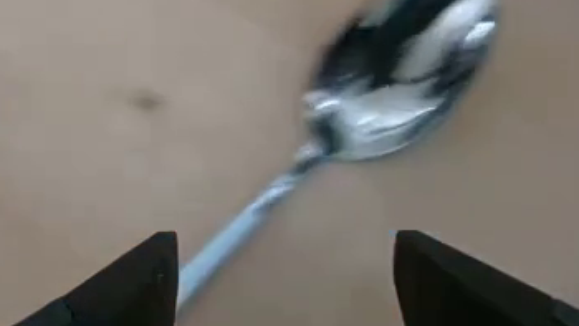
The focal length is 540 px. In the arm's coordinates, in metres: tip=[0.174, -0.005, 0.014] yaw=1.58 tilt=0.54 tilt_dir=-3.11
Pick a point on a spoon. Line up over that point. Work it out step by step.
Spoon: pixel (404, 57)
Going straight down, the gripper lands at: (274, 251)
Gap right in the image ≈ 0.031 m
Gap up in the image ≈ 0.046 m
Image right, in the arm's axes = (cos(yaw), sin(yaw)) = (cos(1.58), sin(1.58)) = (-0.009, 1.000)
Image up, in the arm's axes = (-sin(yaw), cos(yaw)) = (-1.000, -0.009)
Move = gap right · image right + gap up · image up = 0.031 · (-0.009, 1.000) + 0.046 · (-1.000, -0.009) = (-0.046, 0.031) m
Target = tip + move = (0.174, -0.005) + (-0.046, 0.031) = (0.128, 0.026) m
Length of the move = √((-0.046)² + 0.031²) = 0.055 m
Already lined up (within 0.02 m)? 0.055 ≥ 0.02, so no
